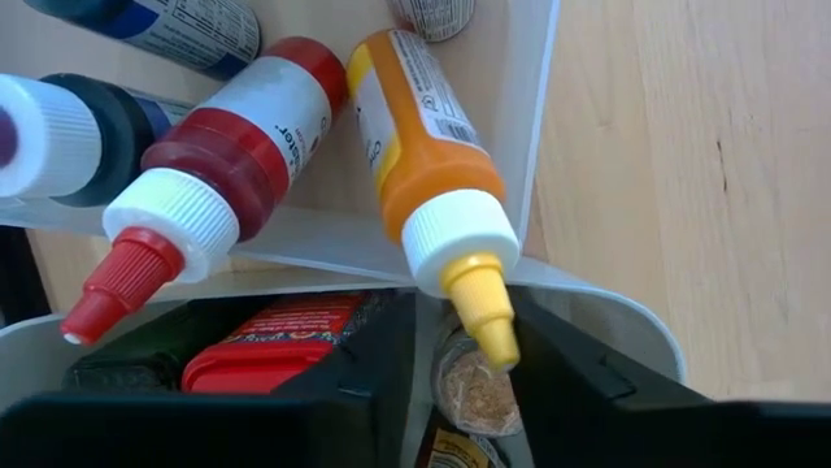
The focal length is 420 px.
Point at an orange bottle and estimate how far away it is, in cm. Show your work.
Position in the image: (439, 186)
Edges: (383, 216), (502, 184)
Size in pixels = √((502 − 383)² + (216 − 184)²) = 123 px
True size ≈ 3.0 cm
Depth = focal length × true size / size in pixels = 420 × 3.0 / 123 = 10.2 cm
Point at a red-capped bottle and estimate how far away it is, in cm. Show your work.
Position in the image: (226, 161)
Edges: (155, 145), (239, 241)
Size in pixels = √((239 − 155)² + (241 − 145)²) = 128 px
True size ≈ 3.1 cm
Depth = focal length × true size / size in pixels = 420 × 3.1 / 128 = 10.2 cm
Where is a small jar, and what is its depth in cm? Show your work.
Position in the image: (474, 401)
Edges: (436, 349), (510, 435)
Size in pixels = √((510 − 436)² + (435 − 349)²) = 113 px
True size ≈ 3.4 cm
Depth = focal length × true size / size in pixels = 420 × 3.4 / 113 = 12.6 cm
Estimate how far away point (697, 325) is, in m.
0.177
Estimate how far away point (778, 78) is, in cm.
16.1
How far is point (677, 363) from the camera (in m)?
0.098
